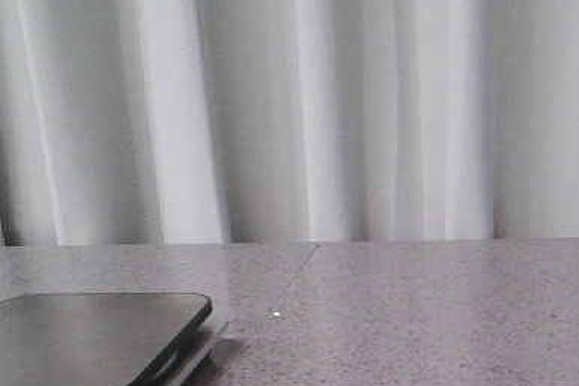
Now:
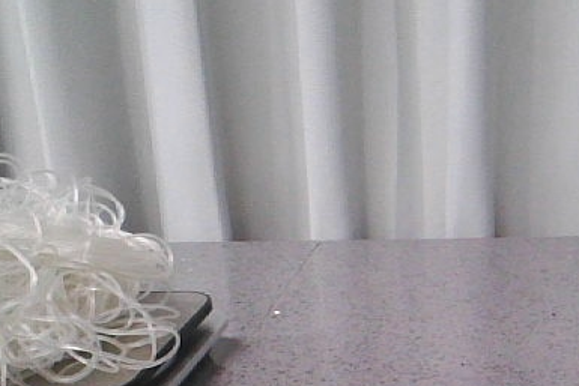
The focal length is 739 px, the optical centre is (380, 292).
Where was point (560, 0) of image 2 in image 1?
[559, 2]
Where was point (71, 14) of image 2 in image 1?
[71, 16]
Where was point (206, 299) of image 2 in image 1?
[206, 301]
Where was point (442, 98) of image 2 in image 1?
[442, 100]
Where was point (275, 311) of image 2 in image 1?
[275, 313]
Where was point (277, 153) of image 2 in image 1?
[277, 155]
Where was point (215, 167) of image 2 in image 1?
[215, 169]
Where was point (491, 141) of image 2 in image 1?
[490, 143]
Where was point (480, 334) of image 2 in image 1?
[479, 335]
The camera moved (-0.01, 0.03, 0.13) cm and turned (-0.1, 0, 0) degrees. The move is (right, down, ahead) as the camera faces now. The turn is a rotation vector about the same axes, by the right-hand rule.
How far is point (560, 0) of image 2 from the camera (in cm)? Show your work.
Match in image 1: (559, 2)
Lens distortion: small
With the camera's turn undone = (559, 2) rotated by (0.1, 0, 0) degrees = (559, 1)
Disparity in x = 559 − 560 = -1 px, too small to triangulate
Depth ≈ 67.0 cm
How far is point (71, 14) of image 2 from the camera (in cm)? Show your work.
Match in image 1: (71, 16)
Lens distortion: small
With the camera's turn undone = (71, 16) rotated by (0.1, 0, 0) degrees = (71, 15)
Disparity in y = 15 − 14 = 1 px, too small to triangulate
Depth ≈ 70.9 cm
